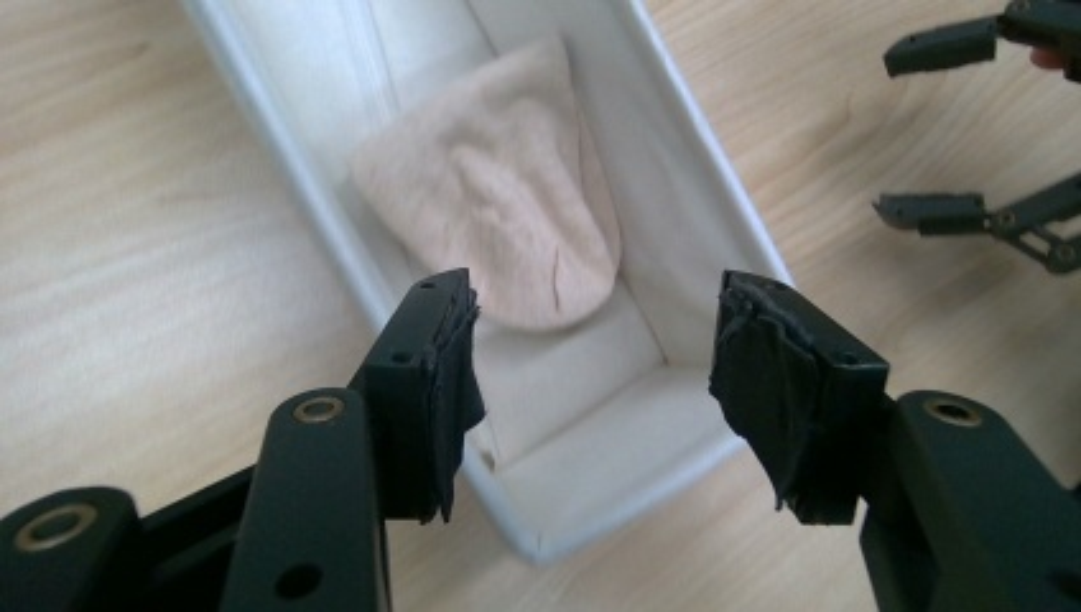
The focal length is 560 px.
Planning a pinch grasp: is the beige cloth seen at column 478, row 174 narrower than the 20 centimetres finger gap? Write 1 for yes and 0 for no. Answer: 1
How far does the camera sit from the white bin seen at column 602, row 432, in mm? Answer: Approximately 209 millimetres
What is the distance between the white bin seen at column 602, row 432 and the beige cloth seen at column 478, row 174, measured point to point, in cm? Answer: Approximately 10.5 centimetres
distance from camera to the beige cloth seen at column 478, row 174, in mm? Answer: Approximately 195 millimetres
